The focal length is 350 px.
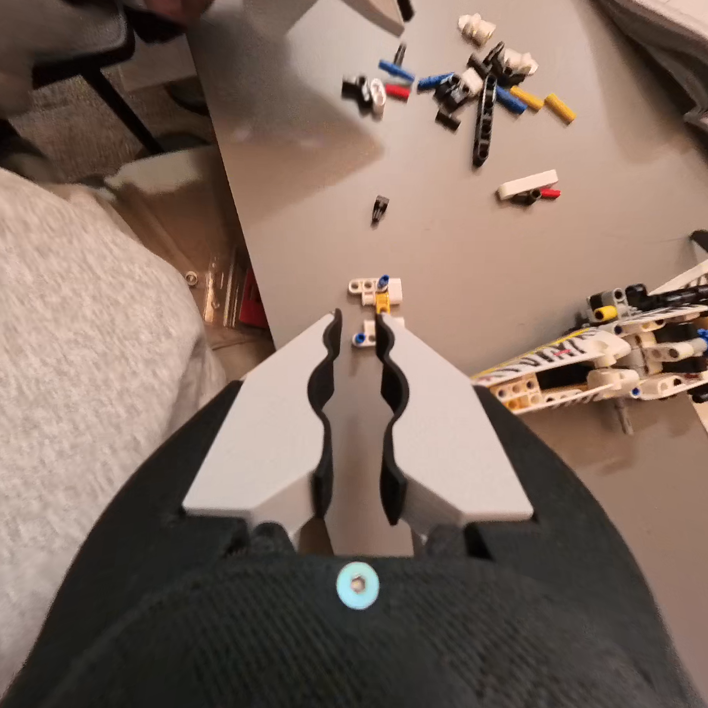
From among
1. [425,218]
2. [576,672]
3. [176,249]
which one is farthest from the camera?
[176,249]

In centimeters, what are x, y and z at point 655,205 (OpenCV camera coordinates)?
(20.4, -10.1, 22.7)

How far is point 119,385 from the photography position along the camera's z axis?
15.0cm

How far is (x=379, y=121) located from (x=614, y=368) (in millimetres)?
202

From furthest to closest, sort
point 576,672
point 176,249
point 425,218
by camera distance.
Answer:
point 176,249 → point 425,218 → point 576,672

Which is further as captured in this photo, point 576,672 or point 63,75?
point 63,75

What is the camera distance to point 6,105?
0.210 metres

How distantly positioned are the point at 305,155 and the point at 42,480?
0.674 ft

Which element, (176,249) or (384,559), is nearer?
(384,559)

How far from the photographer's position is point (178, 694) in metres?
0.042

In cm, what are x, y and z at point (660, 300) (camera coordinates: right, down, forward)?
(16.8, -3.0, 18.6)

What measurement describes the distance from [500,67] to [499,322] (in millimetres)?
163

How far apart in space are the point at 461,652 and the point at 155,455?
6.6 centimetres

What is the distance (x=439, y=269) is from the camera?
218 millimetres

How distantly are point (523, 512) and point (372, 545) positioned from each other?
17.1 centimetres

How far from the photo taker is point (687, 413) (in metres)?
0.225

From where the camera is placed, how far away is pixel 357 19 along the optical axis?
0.712 ft

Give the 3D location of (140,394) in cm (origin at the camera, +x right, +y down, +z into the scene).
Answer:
(-9.2, 1.7, 15.3)

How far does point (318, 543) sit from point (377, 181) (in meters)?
0.231

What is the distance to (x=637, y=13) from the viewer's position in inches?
8.45

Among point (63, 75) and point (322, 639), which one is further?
point (63, 75)

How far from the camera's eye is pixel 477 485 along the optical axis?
6.8 cm

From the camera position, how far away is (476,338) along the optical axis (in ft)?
0.716
